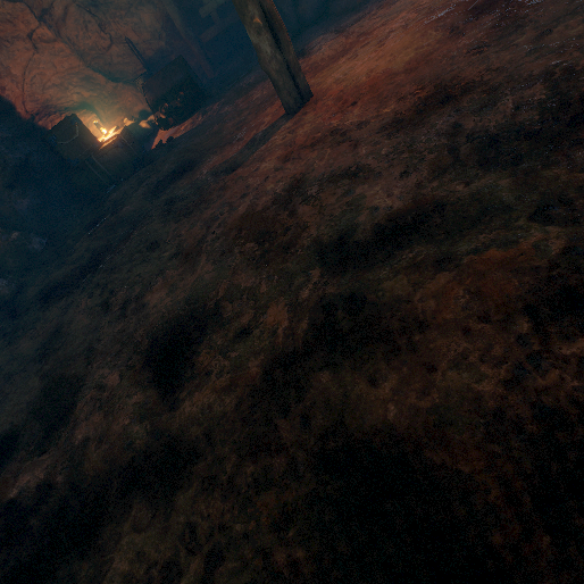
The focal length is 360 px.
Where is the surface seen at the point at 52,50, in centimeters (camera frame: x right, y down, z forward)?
(-743, -747, 1138)

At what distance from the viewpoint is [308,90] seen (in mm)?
6485

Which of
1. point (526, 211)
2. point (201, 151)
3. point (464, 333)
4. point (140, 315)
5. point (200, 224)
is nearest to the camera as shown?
point (464, 333)

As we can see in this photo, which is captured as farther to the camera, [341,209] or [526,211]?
[341,209]

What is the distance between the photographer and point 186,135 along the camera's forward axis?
30.9ft

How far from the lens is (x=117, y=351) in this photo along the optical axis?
4178 millimetres

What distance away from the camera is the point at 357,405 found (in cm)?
231

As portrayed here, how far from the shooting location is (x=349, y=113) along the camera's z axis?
17.6ft

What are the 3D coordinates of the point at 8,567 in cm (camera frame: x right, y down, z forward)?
(-227, 221, 280)

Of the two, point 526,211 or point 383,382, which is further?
point 526,211

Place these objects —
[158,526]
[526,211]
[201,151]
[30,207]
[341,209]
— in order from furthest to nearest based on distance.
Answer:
1. [30,207]
2. [201,151]
3. [341,209]
4. [526,211]
5. [158,526]

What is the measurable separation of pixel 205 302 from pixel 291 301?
1.15m

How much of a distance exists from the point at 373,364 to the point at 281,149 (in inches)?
170

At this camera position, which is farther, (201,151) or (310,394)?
(201,151)

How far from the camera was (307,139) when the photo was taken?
216 inches

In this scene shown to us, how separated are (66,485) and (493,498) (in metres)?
3.42

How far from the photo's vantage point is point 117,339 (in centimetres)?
438

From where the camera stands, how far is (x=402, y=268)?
2869 mm

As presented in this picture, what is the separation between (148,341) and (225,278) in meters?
1.11

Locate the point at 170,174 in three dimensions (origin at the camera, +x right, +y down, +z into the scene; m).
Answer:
(-2.60, -2.50, 7.81)

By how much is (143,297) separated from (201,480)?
2.83 meters

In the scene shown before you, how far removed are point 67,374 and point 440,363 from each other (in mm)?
4284

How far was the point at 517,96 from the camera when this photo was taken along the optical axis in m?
3.60
